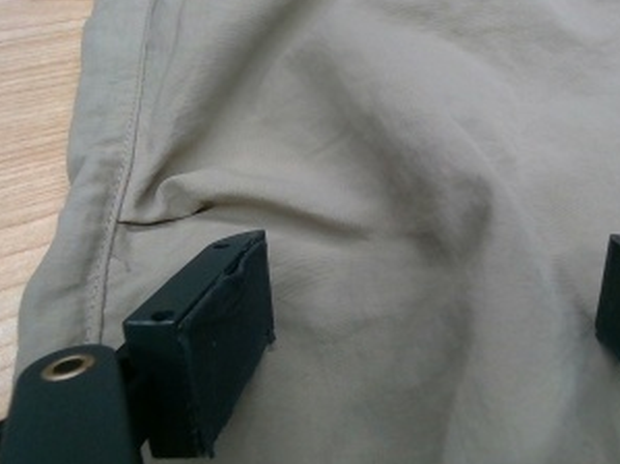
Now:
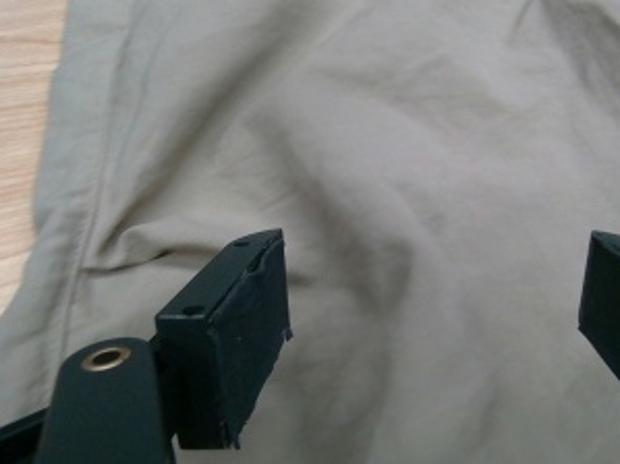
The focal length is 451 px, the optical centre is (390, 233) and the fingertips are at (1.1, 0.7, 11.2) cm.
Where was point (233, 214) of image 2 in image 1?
[278, 163]
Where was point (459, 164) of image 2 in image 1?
[527, 104]
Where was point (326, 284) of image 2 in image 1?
[384, 235]
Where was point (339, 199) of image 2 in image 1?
[398, 134]
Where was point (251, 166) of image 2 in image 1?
[296, 110]
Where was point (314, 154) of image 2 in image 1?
[367, 87]
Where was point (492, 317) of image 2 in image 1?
[579, 271]
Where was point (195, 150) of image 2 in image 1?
[236, 95]
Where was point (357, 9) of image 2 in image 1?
out of view
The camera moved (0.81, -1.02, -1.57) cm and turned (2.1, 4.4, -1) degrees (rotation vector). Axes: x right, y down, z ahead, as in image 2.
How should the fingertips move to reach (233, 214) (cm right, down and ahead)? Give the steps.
In image 1: (278, 163)
Lens distortion: small
Corrected for the turn = (278, 163) rotated by (-2.1, -4.4, 1) degrees = (242, 176)
Disparity in y = 176 - 214 = -38 px
Pixels from centre = 176 - 233 = -57 px
Depth = (focal length * move down - pixels from centre * move ahead) / disparity = (451 * (-1.02) - (-57) * (-1.57)) / (-38) = (-460.02 - 89.49) / (-38) = -549.51 / (-38) = 14.5 cm
Right of the camera = (x - centre x) * depth / focal length = (233 - 390) * 14.5 / 451 = -5.0 cm
Down from the camera = (y - centre y) * depth / focal length = (214 - 233) * 14.5 / 451 = -0.6 cm
From the fingertips = (right, down, depth) - fingertips = (-5.0, -0.6, 14.5) - (1.1, 0.7, 11.2) = (-6.1, -1.3, 3.3) cm
Is that point where the fingertips would close? no
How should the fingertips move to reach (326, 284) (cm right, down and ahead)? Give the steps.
In image 1: (384, 235)
Lens distortion: small
Corrected for the turn = (384, 235) rotated by (-2.1, -4.4, 1) degrees = (349, 251)
Disparity in y = 251 - 284 = -33 px
Pixels from centre = 251 - 233 = 18 px
Depth = (focal length * move down - pixels from centre * move ahead) / disparity = (451 * (-1.02) - 18 * (-1.57)) / (-33) = (-460.02 - (-28.26)) / (-33) = -431.76 / (-33) = 13.1 cm
Right of the camera = (x - centre x) * depth / focal length = (326 - 390) * 13.1 / 451 = -1.9 cm
Down from the camera = (y - centre y) * depth / focal length = (284 - 233) * 13.1 / 451 = 1.5 cm
From the fingertips = (right, down, depth) - fingertips = (-1.9, 1.5, 13.1) - (1.1, 0.7, 11.2) = (-3.0, 0.8, 1.9) cm
Is that point where the fingertips would close? maybe
